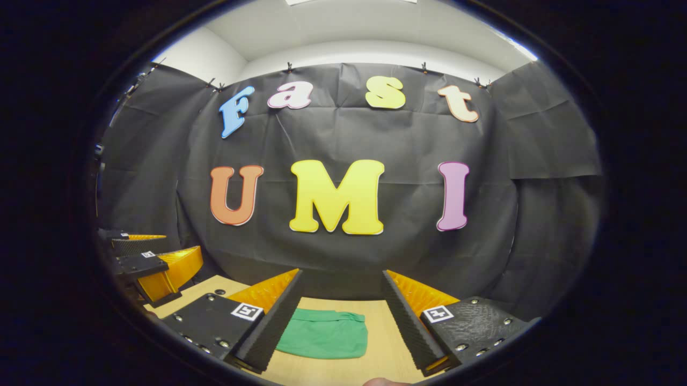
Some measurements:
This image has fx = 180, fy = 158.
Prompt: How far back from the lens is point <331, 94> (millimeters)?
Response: Its depth is about 692 mm.

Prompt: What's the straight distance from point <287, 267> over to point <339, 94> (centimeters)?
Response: They're about 90.9 cm apart.

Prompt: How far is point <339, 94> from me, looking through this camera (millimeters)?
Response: Around 687 mm.

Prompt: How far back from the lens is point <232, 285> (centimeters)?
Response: Approximately 57.3 cm.

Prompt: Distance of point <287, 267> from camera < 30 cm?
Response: nope

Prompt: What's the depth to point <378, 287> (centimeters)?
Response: It's 60.1 cm away.

